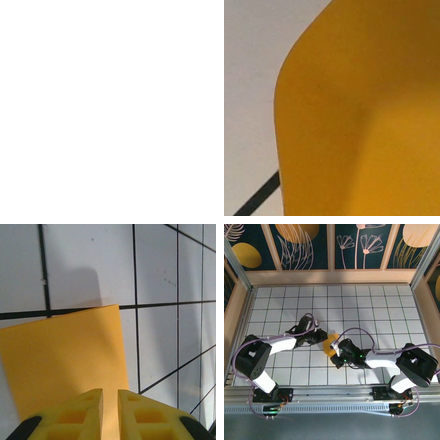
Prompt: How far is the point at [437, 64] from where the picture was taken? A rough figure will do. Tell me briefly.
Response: Depth: 11 cm.

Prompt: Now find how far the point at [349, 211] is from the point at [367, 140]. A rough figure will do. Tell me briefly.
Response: 2 cm

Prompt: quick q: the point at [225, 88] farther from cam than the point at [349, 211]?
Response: yes

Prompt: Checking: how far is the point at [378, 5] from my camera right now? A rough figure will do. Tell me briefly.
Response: About 12 cm.

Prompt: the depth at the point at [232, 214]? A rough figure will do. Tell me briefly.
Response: Somewhere near 13 cm.

